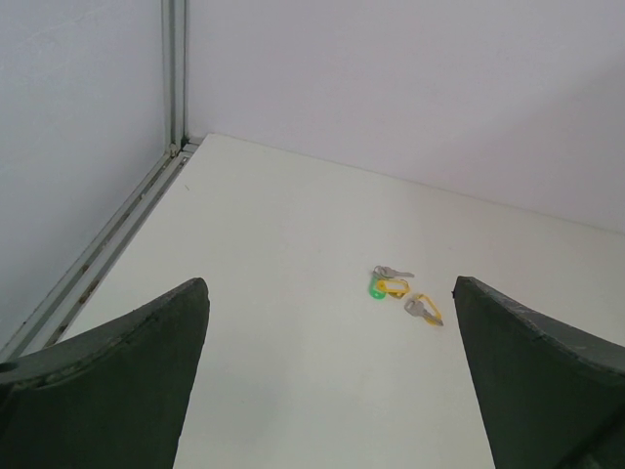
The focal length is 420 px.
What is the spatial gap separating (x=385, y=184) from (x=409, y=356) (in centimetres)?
36.7

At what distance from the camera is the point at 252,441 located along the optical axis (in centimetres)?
38.8

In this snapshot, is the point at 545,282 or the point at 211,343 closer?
the point at 211,343

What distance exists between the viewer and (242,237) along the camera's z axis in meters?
0.59

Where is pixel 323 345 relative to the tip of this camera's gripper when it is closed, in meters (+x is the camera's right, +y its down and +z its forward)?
(0.007, 0.108, 0.332)

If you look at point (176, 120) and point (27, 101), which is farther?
point (176, 120)

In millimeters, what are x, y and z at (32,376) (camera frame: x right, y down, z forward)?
(-44, 22, 68)

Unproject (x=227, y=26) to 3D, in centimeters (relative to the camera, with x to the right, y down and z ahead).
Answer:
(-13.3, -32.6, 66.9)

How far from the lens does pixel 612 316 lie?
0.61 m

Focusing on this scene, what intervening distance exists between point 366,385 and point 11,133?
0.42m

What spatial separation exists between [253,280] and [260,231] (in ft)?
0.32

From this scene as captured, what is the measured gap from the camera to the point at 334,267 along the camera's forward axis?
0.58 m

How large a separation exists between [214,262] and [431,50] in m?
0.46

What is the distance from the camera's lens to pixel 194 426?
389 millimetres

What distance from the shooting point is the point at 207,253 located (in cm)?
55.7

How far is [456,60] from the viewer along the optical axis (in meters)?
0.65

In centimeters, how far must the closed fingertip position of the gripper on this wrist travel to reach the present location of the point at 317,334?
35.5

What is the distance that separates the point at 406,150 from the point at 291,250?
12.42 inches

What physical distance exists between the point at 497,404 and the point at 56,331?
481 mm

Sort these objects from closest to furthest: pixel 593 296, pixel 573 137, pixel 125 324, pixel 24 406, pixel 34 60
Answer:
pixel 24 406, pixel 125 324, pixel 34 60, pixel 593 296, pixel 573 137

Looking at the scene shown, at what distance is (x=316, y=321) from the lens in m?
0.51

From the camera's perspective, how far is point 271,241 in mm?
597

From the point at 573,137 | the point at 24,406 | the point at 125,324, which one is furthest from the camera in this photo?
the point at 573,137

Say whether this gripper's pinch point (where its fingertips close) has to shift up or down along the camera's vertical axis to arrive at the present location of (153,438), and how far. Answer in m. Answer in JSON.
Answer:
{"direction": "down", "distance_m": 0.032}

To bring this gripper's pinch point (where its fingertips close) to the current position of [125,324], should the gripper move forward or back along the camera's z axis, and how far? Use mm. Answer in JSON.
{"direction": "back", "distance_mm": 48}

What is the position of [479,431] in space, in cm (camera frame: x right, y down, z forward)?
(17.8, 20.9, 43.3)

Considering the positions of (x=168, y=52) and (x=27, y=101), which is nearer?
(x=27, y=101)
